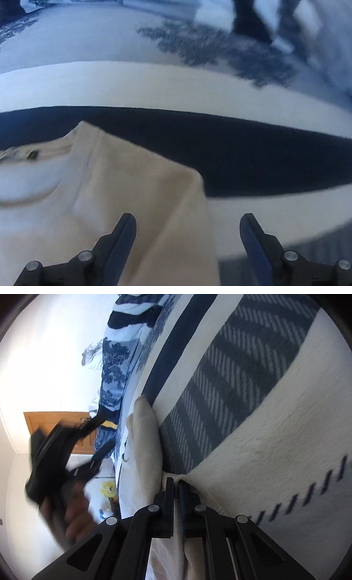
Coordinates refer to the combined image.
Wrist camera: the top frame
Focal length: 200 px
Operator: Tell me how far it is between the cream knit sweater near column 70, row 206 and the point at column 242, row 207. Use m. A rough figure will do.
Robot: approx. 0.18 meters
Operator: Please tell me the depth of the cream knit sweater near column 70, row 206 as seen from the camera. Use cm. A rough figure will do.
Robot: approx. 15 centimeters
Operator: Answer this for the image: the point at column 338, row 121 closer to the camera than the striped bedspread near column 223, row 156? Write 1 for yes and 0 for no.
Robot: 0
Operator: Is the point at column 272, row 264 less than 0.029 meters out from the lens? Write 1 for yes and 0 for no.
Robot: 0
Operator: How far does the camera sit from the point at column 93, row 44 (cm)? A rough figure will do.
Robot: approx. 27 centimeters
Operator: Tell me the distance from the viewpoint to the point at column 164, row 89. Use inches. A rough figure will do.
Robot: approx. 10 inches
